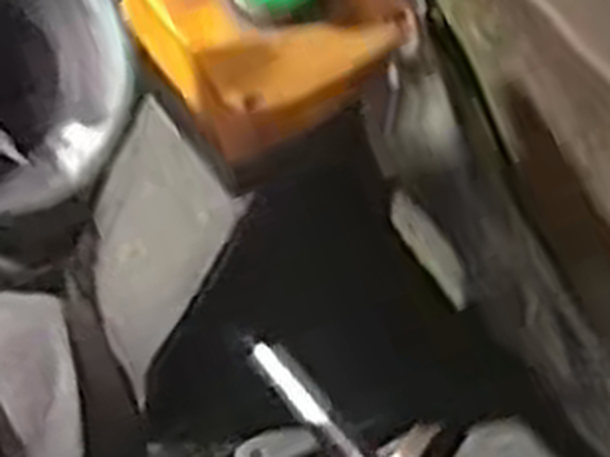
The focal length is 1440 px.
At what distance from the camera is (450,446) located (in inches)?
45.92

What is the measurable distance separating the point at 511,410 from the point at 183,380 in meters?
0.262

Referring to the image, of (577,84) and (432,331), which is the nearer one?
(577,84)

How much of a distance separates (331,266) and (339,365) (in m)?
0.082

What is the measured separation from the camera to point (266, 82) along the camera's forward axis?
475mm

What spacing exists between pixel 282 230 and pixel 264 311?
70 millimetres

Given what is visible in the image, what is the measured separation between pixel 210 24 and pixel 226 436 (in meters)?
0.707

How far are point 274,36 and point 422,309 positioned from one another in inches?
27.54

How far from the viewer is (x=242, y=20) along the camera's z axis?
47.9 centimetres

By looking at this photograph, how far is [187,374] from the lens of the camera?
1.152 meters

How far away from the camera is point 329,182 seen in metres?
1.131

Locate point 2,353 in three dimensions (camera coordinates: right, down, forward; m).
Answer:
(-0.143, 0.060, 0.674)

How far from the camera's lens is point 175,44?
1.576 ft

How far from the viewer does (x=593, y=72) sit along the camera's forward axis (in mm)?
454

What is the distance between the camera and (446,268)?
0.618 meters

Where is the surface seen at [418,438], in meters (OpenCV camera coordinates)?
(0.089, 0.167, 1.162)

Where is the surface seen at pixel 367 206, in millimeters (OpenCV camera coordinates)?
(48, -17, 1142)

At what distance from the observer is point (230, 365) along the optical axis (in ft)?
3.782

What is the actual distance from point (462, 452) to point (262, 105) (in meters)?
0.742

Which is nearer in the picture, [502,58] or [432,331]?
[502,58]
